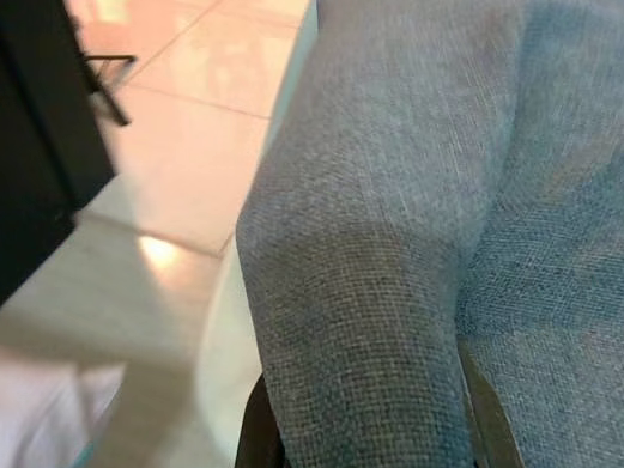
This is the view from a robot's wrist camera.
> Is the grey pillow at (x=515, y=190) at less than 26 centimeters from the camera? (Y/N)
Y
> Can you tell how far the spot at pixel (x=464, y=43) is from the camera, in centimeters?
13.6 centimeters
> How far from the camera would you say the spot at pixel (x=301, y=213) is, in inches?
3.5 inches
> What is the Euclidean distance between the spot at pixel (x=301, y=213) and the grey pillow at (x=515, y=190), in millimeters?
60 millimeters
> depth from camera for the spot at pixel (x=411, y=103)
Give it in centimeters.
11.6 centimeters
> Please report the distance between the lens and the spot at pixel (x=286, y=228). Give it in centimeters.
8.9 centimeters
